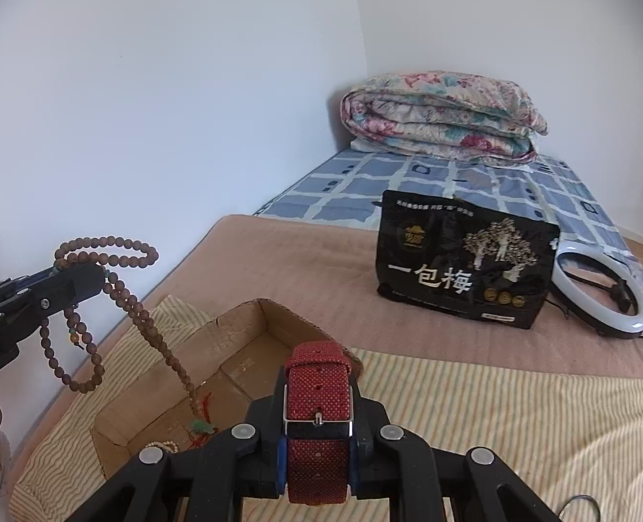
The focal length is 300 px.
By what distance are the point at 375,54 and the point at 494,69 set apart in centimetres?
57.7

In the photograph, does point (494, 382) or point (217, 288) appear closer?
point (494, 382)

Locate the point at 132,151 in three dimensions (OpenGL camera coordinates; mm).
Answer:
(-320, 199, -422)

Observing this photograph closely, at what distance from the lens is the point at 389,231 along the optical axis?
378 millimetres

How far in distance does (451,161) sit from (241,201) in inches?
28.66

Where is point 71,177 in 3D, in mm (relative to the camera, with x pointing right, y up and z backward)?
(-373, 140, -326)

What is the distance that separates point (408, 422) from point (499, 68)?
4.956 feet

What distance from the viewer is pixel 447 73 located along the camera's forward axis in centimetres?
84.6

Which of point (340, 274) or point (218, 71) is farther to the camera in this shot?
point (218, 71)

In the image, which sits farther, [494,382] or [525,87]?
[525,87]

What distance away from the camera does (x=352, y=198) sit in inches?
28.62

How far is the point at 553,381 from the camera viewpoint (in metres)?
0.257

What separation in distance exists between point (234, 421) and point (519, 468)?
0.990 feet

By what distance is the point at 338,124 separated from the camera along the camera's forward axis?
1.109 m

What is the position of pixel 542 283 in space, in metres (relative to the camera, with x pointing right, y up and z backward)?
(0.272, -0.020, -0.297)

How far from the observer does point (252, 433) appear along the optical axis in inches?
2.79

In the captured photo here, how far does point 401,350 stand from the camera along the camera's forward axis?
34.1cm

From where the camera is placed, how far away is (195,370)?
310 mm

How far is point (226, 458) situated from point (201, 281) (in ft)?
1.554

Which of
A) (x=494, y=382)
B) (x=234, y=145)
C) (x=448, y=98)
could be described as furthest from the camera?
(x=448, y=98)

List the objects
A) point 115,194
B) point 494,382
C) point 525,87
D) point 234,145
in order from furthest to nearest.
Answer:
1. point 525,87
2. point 234,145
3. point 115,194
4. point 494,382

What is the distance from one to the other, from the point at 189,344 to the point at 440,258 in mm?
317

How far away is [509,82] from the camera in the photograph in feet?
2.425
